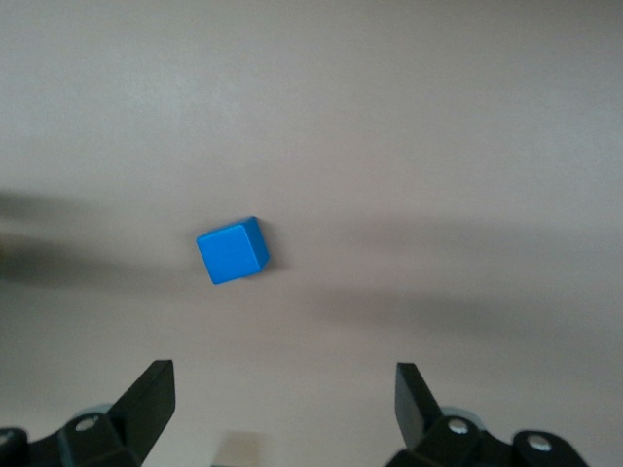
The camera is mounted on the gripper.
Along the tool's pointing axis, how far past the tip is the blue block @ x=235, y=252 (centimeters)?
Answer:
That'd be 19.4 cm.
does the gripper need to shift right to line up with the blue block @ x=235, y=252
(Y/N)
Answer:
N
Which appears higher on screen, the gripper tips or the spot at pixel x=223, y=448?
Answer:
In the image, the gripper tips appear higher than the spot at pixel x=223, y=448.
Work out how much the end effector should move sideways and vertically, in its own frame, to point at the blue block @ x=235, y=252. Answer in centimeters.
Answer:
It's 6.1 cm to the left and 2.1 cm up in the gripper's frame.
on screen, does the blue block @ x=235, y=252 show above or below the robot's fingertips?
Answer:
In the picture, the blue block @ x=235, y=252 is above the robot's fingertips.
